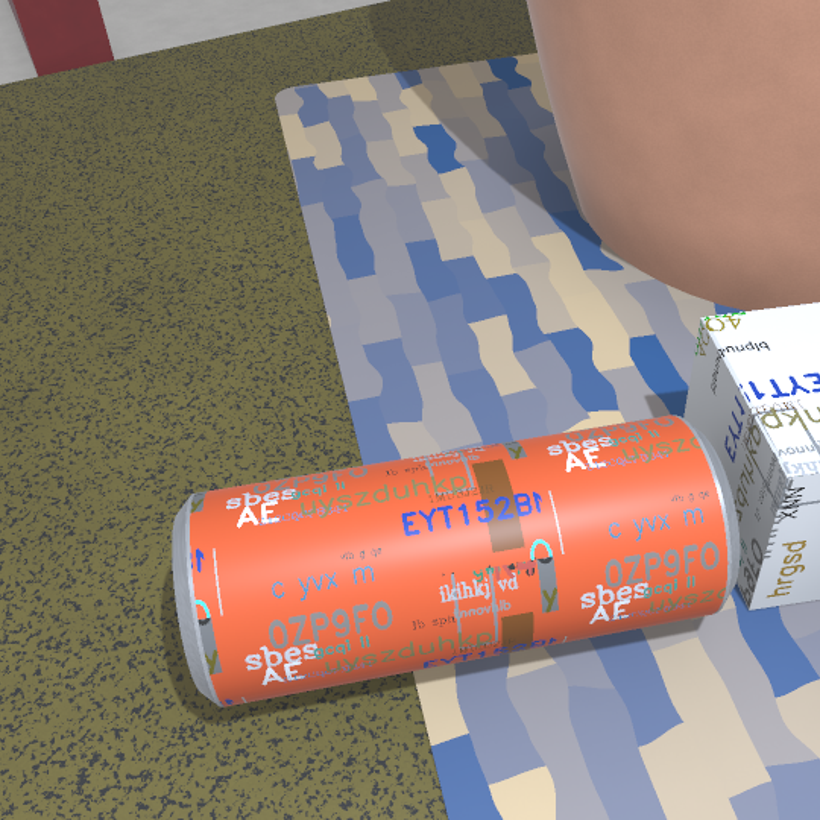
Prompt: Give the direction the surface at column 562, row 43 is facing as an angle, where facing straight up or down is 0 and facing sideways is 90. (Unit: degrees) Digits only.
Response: 77

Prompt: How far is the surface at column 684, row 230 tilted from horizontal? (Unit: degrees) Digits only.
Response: 75

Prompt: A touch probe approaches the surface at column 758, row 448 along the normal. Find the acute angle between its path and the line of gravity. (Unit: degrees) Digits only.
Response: 90

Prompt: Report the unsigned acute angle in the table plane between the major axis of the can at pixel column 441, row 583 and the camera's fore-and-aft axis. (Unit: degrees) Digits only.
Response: 84

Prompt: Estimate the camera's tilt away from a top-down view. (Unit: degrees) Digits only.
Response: 47

